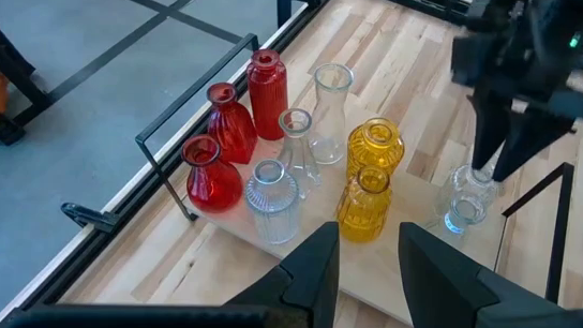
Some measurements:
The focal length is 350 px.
Query: gripper to the small amber vase near column 376, row 144: go left or go right? Return JSON.
Result: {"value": "right"}
Query: 39 cm forward along the gripper axis — would that still leave it short of the stray amber vase near column 367, row 195? Return JSON.
Result: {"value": false}
Query: What's the along-axis gap between the gripper tips and the small amber vase near column 376, row 144? Measure in centimetres. Return JSON.
Result: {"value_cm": 30.6}
